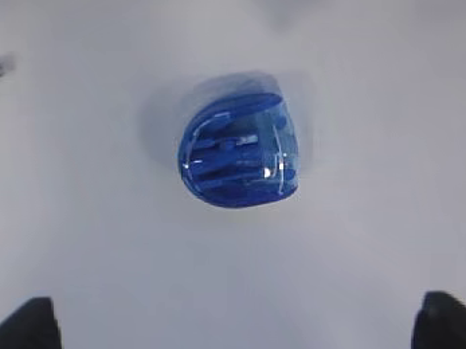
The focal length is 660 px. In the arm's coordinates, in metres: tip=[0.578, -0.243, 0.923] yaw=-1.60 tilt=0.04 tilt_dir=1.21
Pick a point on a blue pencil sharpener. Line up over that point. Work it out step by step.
Blue pencil sharpener: pixel (239, 155)
Going straight down, the gripper lands at: (239, 122)
Gap right in the picture: about -0.001 m
Gap up in the picture: about -0.011 m
Picture right, in the arm's axes = (cos(yaw), sin(yaw)) = (cos(-1.60), sin(-1.60)) = (-0.029, -1.000)
Picture up, in the arm's axes = (-sin(yaw), cos(yaw)) = (1.000, -0.029)
Move = gap right * picture right + gap up * picture up = -0.001 * (-0.029, -1.000) + (-0.011) * (1.000, -0.029) = (-0.011, 0.001) m
New position = tip + move = (0.578, -0.243) + (-0.011, 0.001) = (0.567, -0.242) m
Distance to move = sqrt((-0.011)^2 + 0.001^2) = 0.011 m
Lined up before the move (within 0.02 m)? 0.011 < 0.02, so yes
